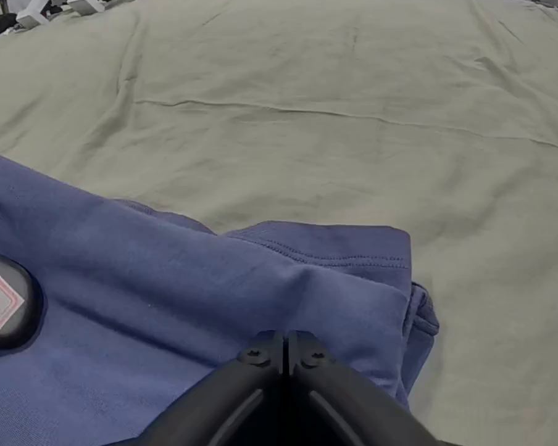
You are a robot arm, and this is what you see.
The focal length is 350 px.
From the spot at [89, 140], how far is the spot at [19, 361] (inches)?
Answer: Roughly 7.1 inches.
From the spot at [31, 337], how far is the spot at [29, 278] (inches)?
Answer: Roughly 1.1 inches.
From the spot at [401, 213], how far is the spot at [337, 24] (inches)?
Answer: Roughly 13.7 inches.
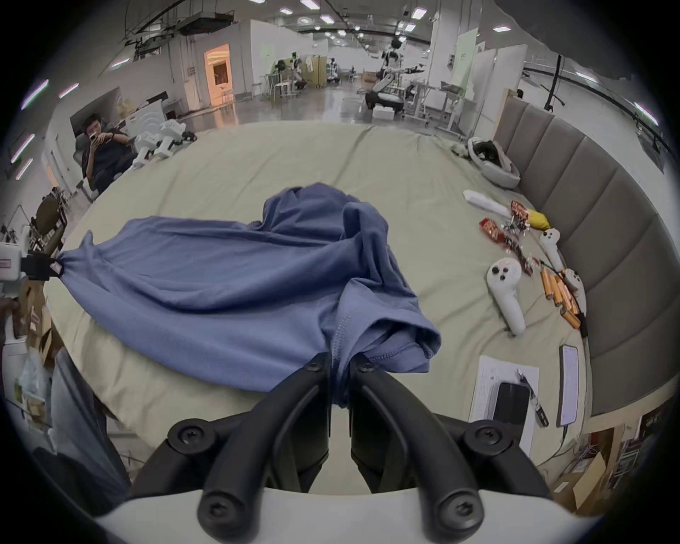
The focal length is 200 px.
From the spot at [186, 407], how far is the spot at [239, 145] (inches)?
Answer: Roughly 29.9 inches.
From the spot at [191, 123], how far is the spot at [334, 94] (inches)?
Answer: Roughly 148.2 inches.
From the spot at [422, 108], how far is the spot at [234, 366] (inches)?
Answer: Roughly 179.9 inches.
